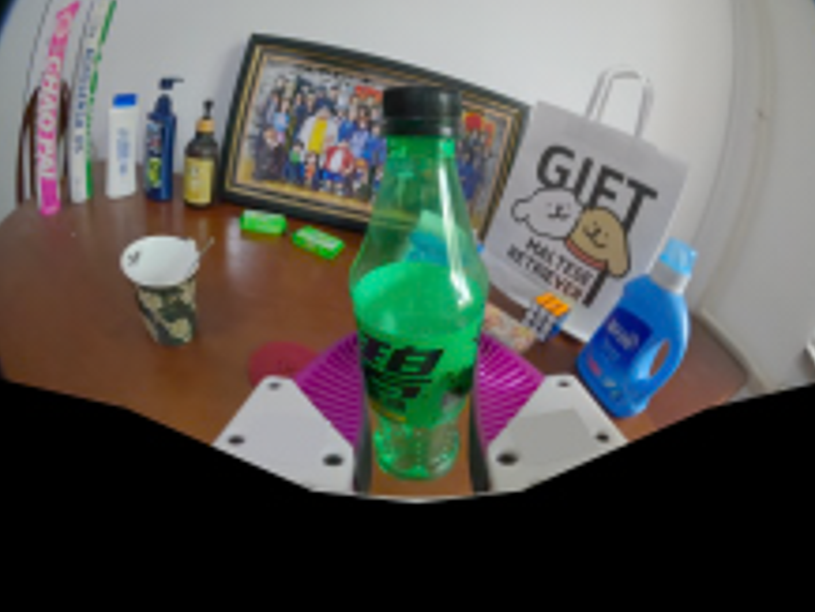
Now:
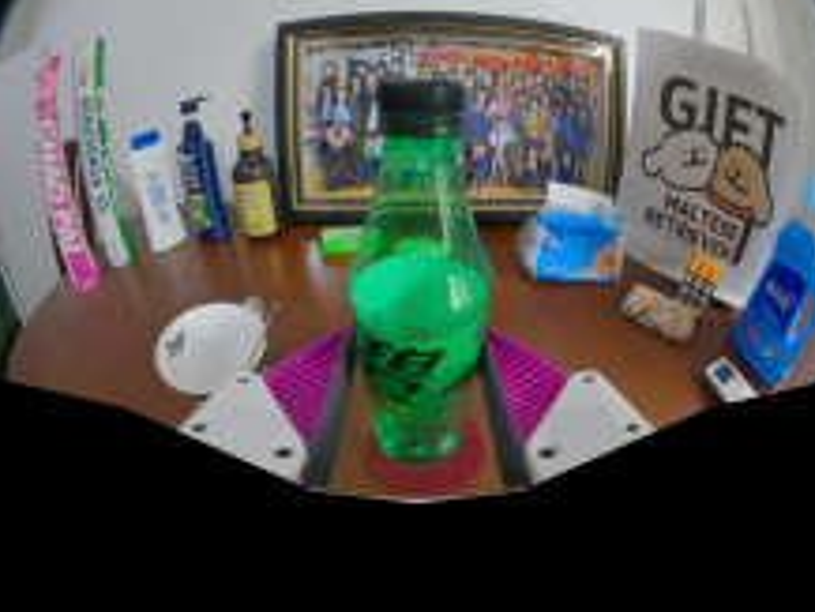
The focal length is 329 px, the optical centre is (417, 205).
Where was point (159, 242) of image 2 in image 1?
[114, 189]
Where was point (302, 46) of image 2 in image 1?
[265, 57]
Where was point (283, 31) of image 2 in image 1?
[254, 41]
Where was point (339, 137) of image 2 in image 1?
[275, 139]
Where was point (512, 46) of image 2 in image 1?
hidden
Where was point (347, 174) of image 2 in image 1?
[274, 170]
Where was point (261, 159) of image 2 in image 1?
[211, 142]
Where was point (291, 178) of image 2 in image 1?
[229, 163]
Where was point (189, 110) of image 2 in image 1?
[166, 86]
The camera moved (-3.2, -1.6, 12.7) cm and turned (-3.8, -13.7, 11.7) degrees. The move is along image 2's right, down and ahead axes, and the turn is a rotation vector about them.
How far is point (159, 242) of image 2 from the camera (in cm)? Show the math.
In image 1: (114, 189)
Lens distortion: too large to triangulate
Depth by eye: about 43.9 cm
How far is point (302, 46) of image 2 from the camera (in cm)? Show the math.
In image 1: (265, 57)
Lens distortion: too large to triangulate
Depth by eye: about 48.3 cm
